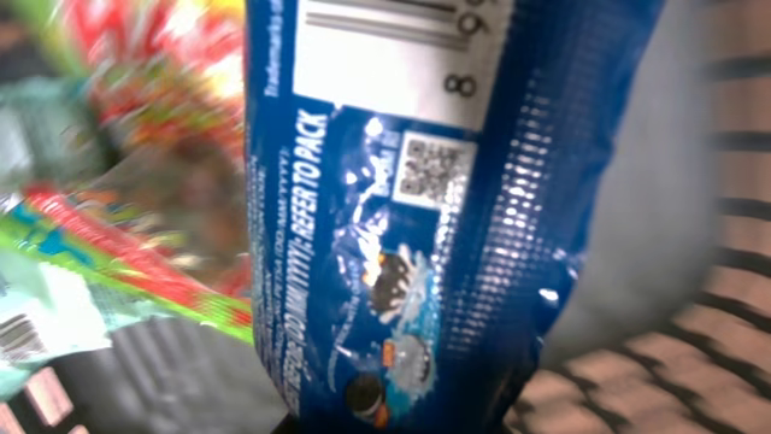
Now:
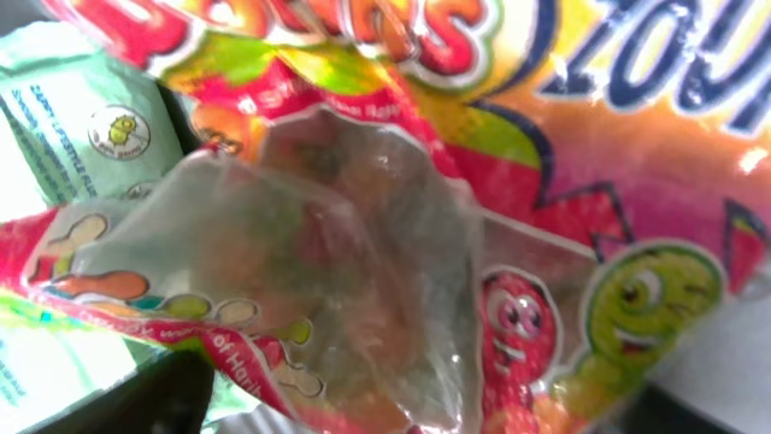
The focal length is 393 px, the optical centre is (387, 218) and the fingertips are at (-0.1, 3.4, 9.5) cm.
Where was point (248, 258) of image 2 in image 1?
[158, 194]
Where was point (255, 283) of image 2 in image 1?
[162, 207]
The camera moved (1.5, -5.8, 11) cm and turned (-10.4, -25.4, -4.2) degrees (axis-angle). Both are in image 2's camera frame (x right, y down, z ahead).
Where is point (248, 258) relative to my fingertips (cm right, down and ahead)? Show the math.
Match in image 1: (158, 194)
Lens distortion: small
Corrected for the turn = (158, 194) rotated by (10.4, 25.4, 4.2) degrees = (355, 119)
Disparity in y = 119 − 258 = -139 px
Pixels from centre = 119 − 218 = -99 px
Depth = (focal length × move down − pixels from centre × move ahead) / disparity = (393 × (-5.8) − (-99) × 11) / (-139) = (-2279.4 − (-1089)) / (-139) = -1190.4 / (-139) = 8.6 cm
Right of the camera = (x − centre x) × depth / focal length = (248 − 387) × 8.6 / 393 = -3.0 cm
Down from the camera = (y − centre y) × depth / focal length = (258 − 218) × 8.6 / 393 = 0.9 cm
From the fingertips = (right, down, depth) − fingertips = (-3.0, 0.9, 8.6) − (-0.1, 3.4, 9.5) = (-2.9, -2.5, -0.9) cm
Would the fingertips close on that exact spot? no
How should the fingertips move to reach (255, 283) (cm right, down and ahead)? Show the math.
Match in image 1: (162, 207)
Lens distortion: small
Corrected for the turn = (162, 207) rotated by (10.4, 25.4, 4.2) degrees = (358, 131)
Disparity in y = 131 − 283 = -152 px
Pixels from centre = 131 − 218 = -87 px
Depth = (focal length × move down − pixels from centre × move ahead) / disparity = (393 × (-5.8) − (-87) × 11) / (-152) = (-2279.4 − (-957)) / (-152) = -1322.4 / (-152) = 8.7 cm
Right of the camera = (x − centre x) × depth / focal length = (255 − 387) × 8.7 / 393 = -2.9 cm
Down from the camera = (y − centre y) × depth / focal length = (283 − 218) × 8.7 / 393 = 1.4 cm
From the fingertips = (right, down, depth) − fingertips = (-2.9, 1.4, 8.7) − (-0.1, 3.4, 9.5) = (-2.8, -2.0, -0.8) cm
Would the fingertips close on that exact spot? no
